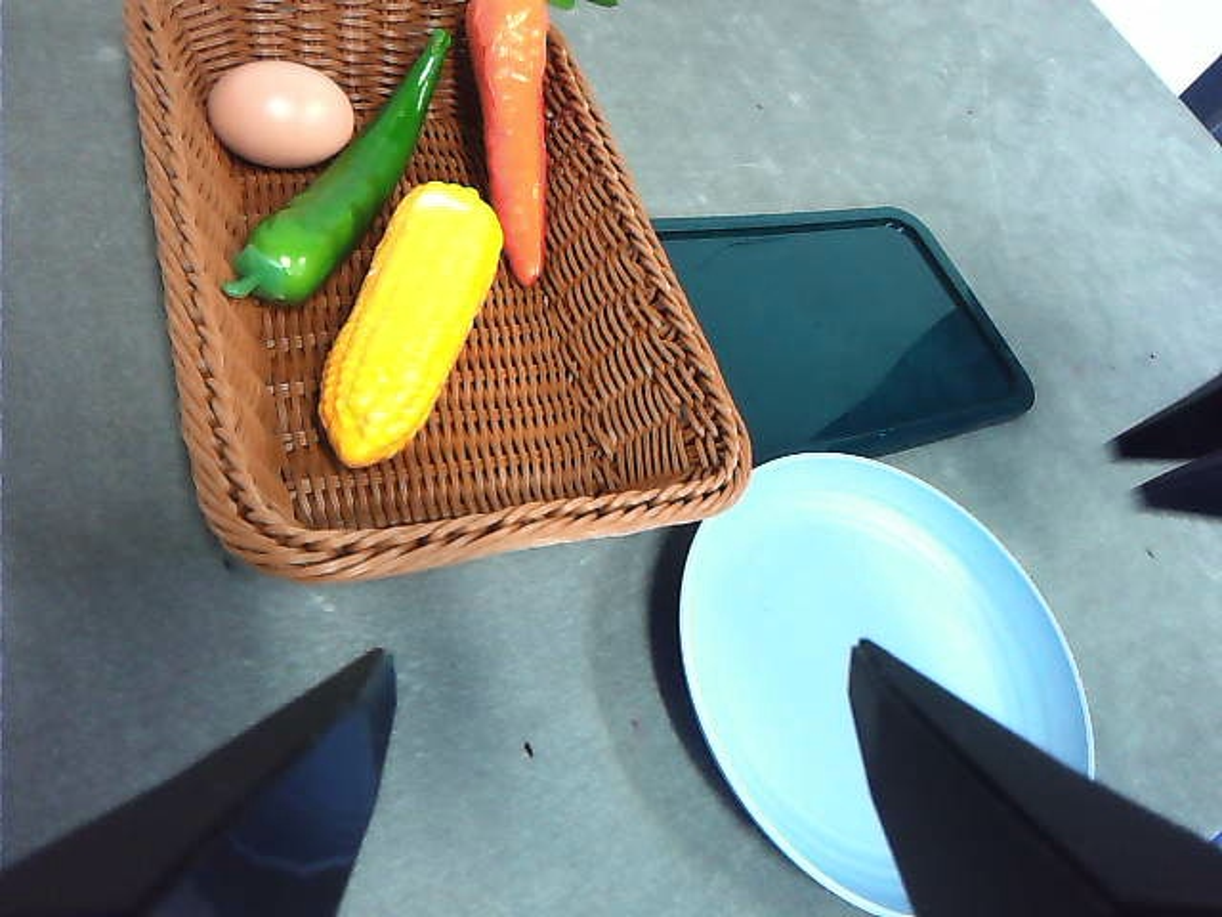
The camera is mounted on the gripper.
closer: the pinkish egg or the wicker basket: The wicker basket
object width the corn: 42 millimeters
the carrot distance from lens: 403 millimeters
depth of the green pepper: 365 millimeters
